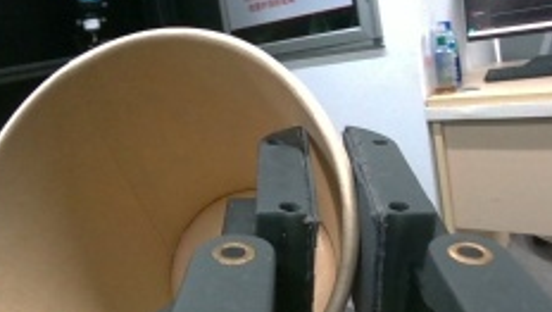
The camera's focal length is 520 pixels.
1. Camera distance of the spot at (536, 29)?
About 163 cm
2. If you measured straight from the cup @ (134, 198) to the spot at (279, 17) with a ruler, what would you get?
About 157 cm
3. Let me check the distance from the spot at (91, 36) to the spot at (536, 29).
About 138 cm
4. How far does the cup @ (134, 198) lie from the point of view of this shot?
About 17 cm
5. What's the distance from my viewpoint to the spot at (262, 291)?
About 6 cm
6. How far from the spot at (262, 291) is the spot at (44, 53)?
About 152 cm
